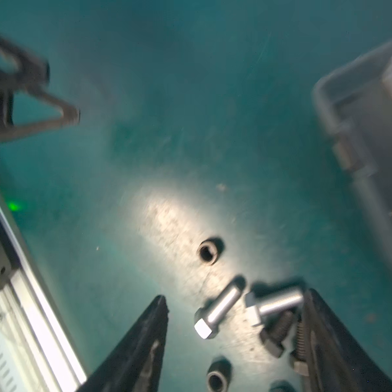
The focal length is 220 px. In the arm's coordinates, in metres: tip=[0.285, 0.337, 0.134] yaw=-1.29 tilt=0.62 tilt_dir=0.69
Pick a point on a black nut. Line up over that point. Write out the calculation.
Black nut: pixel (209, 250)
Spot straight below the gripper: (260, 258)
Offset right in the image ~ -0.051 m
Offset up in the image ~ 0.005 m
Image right, in the arm's axes = (cos(yaw), sin(yaw)) = (cos(-1.29), sin(-1.29)) = (0.277, -0.961)
Image up, in the arm's axes = (-sin(yaw), cos(yaw)) = (0.961, 0.277)
Move = offset right * image right + offset up * image up = -0.051 * (0.277, -0.961) + 0.005 * (0.961, 0.277) = (-0.009, 0.050) m
Target = tip + move = (0.285, 0.337) + (-0.009, 0.050) = (0.276, 0.387) m
Length of the move = sqrt((-0.009)**2 + 0.050**2) = 0.051 m
Lined up before moving (within 0.02 m)? 0.051 >= 0.02, so no
